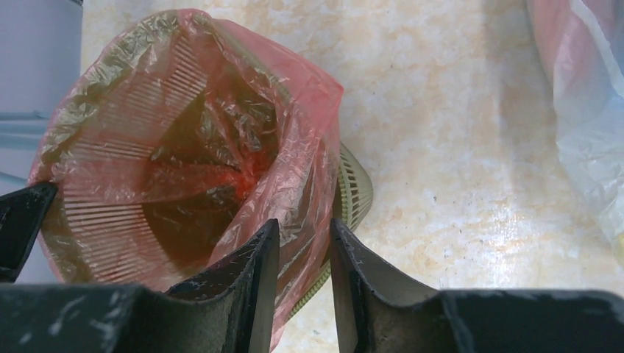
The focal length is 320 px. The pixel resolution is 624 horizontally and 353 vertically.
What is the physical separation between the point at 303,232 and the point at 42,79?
0.745 metres

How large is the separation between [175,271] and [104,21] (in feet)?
2.092

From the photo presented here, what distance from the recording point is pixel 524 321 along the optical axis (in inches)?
1.24

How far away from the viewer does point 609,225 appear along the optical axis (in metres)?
0.271

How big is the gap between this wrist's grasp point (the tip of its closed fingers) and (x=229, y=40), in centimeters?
13.8

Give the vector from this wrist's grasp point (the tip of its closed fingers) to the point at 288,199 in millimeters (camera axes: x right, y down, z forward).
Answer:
(-11, -8, 44)

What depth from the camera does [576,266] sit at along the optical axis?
400mm

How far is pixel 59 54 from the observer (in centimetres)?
66.5

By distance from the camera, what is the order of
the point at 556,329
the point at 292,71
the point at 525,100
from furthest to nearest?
1. the point at 525,100
2. the point at 292,71
3. the point at 556,329

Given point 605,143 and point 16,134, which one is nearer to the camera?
point 605,143

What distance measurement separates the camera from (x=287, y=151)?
19.7 cm

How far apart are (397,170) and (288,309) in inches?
12.84

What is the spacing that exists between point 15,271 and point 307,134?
249 mm

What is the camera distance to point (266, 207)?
197 mm

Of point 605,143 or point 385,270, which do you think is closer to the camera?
point 385,270

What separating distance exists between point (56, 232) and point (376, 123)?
404 mm

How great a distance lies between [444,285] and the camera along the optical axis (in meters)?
0.449

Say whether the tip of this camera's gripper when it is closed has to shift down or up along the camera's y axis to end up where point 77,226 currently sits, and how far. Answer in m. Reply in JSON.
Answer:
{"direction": "down", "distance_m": 0.023}

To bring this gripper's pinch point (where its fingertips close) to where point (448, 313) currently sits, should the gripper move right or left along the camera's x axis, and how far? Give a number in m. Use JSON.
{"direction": "right", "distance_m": 0.018}

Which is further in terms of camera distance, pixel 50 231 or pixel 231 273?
pixel 50 231

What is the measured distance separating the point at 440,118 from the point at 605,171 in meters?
0.210

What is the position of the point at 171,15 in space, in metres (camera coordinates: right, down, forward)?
(-0.103, -0.119, 0.230)

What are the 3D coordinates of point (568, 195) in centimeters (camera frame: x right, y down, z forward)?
(33.0, 2.2, 40.5)

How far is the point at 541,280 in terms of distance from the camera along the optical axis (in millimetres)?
412

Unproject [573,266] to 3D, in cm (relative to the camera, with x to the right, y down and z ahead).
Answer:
(33.4, 11.2, 40.1)

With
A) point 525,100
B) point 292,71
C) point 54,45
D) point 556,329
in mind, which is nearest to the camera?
point 556,329

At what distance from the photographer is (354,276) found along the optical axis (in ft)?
0.268
